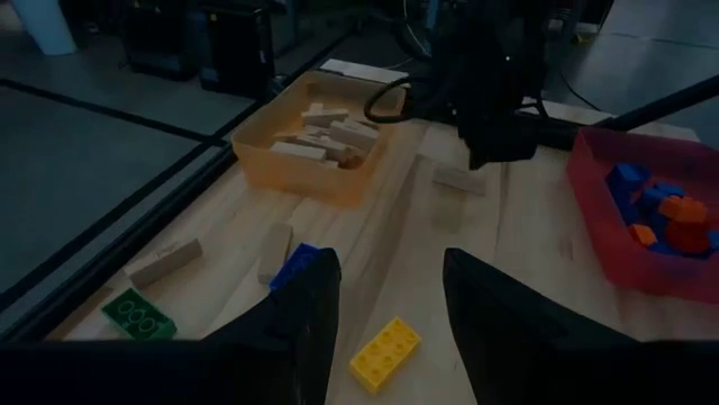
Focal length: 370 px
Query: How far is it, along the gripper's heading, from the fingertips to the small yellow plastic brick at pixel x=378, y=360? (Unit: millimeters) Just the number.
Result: 155
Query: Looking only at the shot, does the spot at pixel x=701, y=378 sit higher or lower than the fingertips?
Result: lower
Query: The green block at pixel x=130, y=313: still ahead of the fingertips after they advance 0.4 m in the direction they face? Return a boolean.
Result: false
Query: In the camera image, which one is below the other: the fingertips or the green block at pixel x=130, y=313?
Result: the green block at pixel x=130, y=313
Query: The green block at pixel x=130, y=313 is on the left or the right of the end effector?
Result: left
